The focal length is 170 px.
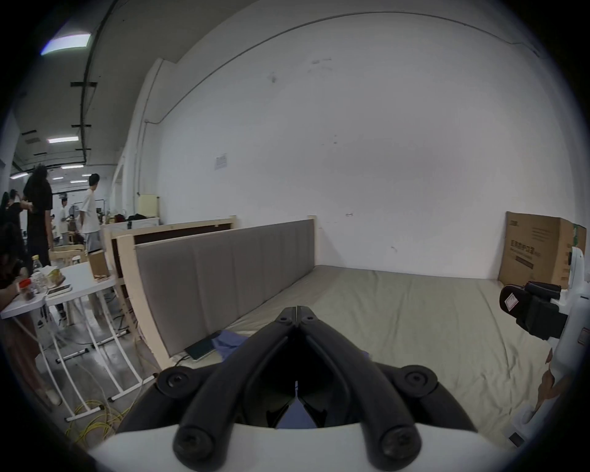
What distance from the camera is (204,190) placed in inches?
77.04

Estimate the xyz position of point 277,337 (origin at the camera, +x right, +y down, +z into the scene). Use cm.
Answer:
(-0.9, 4.9, 7.6)

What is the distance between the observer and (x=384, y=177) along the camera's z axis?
104.1cm

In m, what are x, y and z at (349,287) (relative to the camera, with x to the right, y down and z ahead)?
(0.299, 0.278, 0.901)

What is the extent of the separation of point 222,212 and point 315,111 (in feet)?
4.566

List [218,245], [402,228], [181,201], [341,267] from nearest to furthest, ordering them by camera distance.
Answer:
[218,245], [402,228], [341,267], [181,201]

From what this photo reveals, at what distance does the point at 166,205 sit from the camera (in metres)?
2.611

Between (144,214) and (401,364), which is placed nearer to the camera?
(401,364)

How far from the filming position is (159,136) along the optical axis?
9.138 ft

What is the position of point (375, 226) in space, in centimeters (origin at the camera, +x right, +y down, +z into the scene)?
(55.4, -7.4, 111.9)

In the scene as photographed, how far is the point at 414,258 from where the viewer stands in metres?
1.006

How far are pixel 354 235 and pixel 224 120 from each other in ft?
6.354

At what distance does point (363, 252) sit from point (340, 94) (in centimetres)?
126.5

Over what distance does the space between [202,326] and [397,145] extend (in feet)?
4.724

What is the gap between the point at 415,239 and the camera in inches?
39.16

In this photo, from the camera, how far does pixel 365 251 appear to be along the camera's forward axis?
117.5 centimetres

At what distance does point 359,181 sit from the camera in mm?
1131

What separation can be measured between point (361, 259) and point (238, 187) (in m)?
1.323

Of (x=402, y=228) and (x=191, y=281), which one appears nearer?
(x=191, y=281)

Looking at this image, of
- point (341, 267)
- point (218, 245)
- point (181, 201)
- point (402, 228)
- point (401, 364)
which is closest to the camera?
point (401, 364)

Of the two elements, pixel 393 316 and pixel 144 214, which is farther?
pixel 144 214

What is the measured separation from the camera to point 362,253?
1.186 meters

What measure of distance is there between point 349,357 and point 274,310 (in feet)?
2.320
